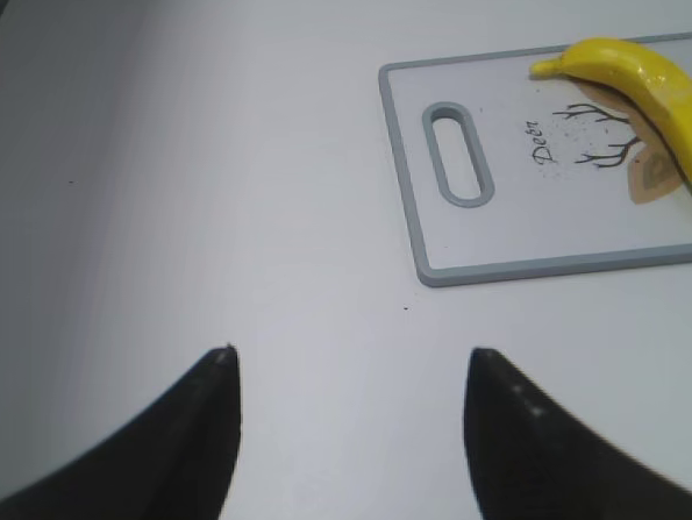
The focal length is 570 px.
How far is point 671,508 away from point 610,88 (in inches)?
18.79

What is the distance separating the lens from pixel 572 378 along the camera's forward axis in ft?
1.14

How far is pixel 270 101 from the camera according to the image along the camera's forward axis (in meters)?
0.50

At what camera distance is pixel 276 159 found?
46.0 centimetres

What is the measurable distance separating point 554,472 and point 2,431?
0.36m

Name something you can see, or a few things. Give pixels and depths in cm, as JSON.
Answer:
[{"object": "board", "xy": [523, 244], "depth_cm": 39.5}]

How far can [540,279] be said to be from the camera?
1.272 feet

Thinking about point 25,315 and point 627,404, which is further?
point 25,315

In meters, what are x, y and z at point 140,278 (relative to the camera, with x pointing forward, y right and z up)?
(0.404, -0.145, -0.013)

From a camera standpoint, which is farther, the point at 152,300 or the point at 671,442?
the point at 152,300

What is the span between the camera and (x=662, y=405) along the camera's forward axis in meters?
0.34

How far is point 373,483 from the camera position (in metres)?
0.32

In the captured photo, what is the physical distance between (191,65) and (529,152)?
1.042ft

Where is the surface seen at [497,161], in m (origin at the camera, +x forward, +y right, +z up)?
(0.439, 0.116, 0.076)

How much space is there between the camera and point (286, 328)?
376 millimetres

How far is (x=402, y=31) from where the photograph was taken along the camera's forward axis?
54.4 centimetres

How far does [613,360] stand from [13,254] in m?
0.42

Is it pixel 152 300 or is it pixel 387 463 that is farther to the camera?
pixel 152 300
